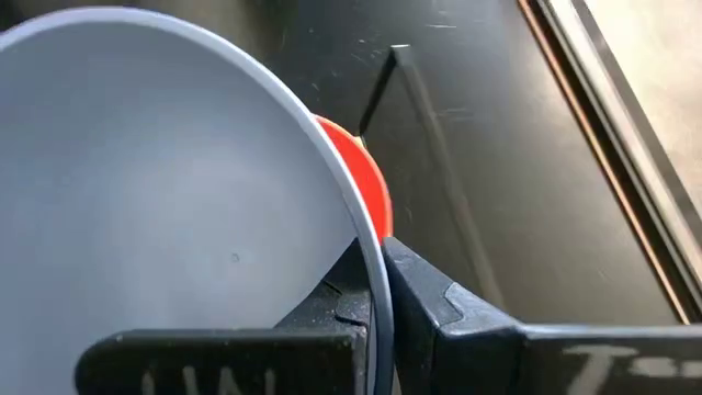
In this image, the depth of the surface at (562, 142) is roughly 45.2 centimeters.
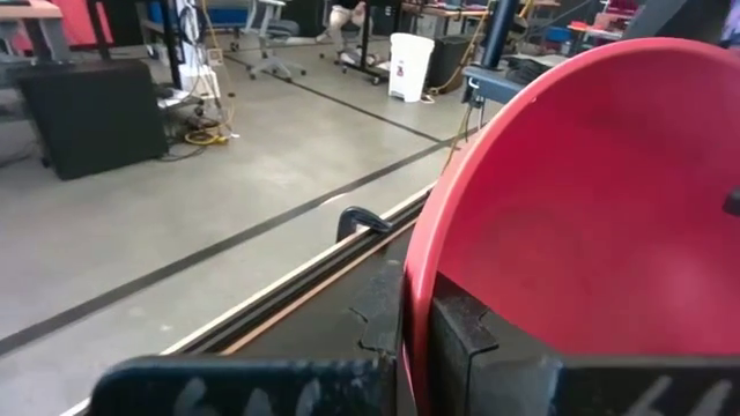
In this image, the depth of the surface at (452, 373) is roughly 6.6 centimeters.
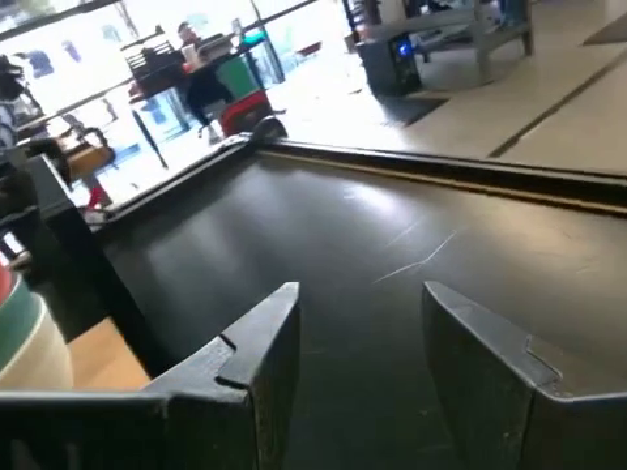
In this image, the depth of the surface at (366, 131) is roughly 351.5 centimeters.
